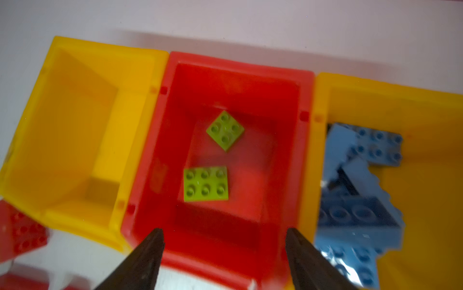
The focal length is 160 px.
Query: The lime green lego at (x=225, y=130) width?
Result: roughly 3 centimetres
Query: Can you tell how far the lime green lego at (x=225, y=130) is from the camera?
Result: It's 18 centimetres away.
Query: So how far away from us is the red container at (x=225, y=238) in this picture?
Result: Around 18 centimetres.
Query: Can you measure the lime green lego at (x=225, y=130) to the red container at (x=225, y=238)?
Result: It's about 11 centimetres.
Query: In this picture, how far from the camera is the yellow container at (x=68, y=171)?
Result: Approximately 19 centimetres.
